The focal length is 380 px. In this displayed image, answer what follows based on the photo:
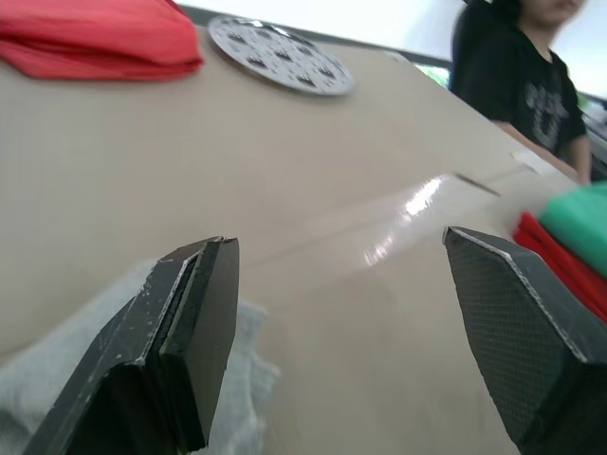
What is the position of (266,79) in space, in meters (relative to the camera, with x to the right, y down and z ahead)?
(-0.047, -0.190, 0.481)

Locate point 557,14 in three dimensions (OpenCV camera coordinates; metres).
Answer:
(0.615, -0.511, 0.890)

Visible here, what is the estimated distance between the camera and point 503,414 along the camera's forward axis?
0.072 meters

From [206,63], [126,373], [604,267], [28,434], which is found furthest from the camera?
[206,63]

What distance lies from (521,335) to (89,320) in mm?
190

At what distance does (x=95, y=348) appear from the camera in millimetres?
59

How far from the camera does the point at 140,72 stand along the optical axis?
367 millimetres

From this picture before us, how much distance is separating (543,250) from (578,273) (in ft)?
0.121

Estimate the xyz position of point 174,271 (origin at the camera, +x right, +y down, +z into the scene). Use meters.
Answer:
(-0.025, 0.009, 0.071)

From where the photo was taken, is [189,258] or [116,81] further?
[116,81]

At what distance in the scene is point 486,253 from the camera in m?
0.079

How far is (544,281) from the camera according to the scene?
67 millimetres

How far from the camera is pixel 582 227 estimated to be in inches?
14.67

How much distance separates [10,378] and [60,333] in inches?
0.99

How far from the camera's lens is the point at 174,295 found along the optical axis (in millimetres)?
66

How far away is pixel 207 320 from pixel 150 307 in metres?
0.010

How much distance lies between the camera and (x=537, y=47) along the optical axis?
0.933 m

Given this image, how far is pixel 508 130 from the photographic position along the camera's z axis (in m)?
0.910

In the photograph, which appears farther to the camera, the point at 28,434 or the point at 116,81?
the point at 116,81

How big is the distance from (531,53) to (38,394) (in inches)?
44.64

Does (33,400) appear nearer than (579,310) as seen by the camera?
No

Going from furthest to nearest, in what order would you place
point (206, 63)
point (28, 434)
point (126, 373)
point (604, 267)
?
point (206, 63), point (604, 267), point (28, 434), point (126, 373)

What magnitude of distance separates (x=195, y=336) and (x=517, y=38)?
1111mm
